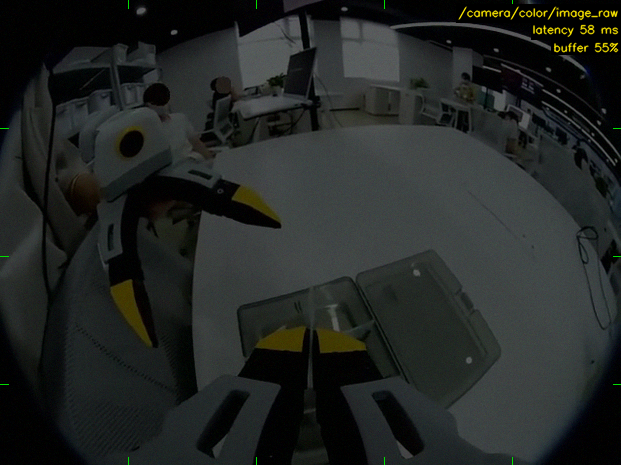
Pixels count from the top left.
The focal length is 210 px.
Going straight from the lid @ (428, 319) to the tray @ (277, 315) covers 154 millimetres.
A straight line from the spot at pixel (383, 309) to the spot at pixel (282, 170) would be 392 millimetres long.
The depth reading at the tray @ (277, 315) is 195 millimetres.
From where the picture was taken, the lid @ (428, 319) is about 171 millimetres away.
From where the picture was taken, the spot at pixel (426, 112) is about 2541 millimetres away.
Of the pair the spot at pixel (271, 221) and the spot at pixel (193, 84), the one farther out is the spot at pixel (193, 84).
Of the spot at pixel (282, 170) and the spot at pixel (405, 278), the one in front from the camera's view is the spot at pixel (405, 278).
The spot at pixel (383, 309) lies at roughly 183 millimetres from the camera.
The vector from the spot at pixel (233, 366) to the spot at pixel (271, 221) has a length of 160 millimetres.
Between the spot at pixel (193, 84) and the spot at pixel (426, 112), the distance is 4561 millimetres.
